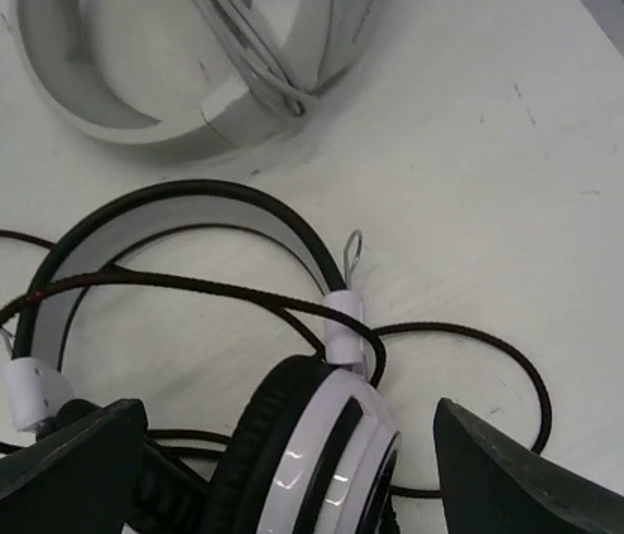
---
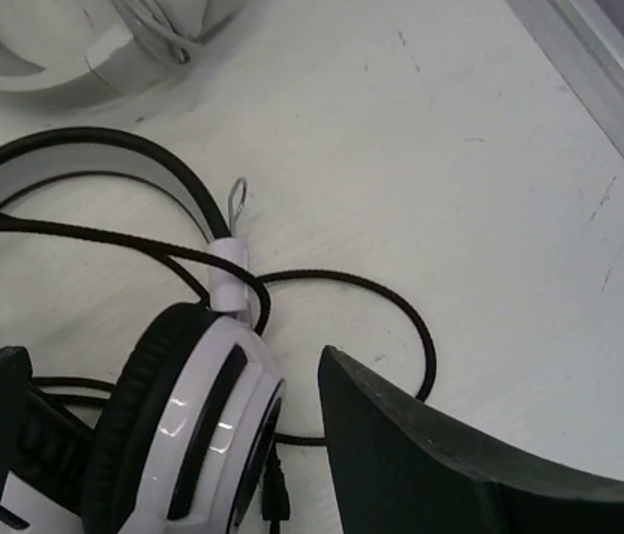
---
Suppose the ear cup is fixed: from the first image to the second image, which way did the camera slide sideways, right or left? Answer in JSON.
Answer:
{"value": "right"}
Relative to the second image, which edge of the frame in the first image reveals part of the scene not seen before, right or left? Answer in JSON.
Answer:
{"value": "left"}
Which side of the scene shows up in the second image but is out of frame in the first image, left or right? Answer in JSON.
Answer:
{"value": "right"}
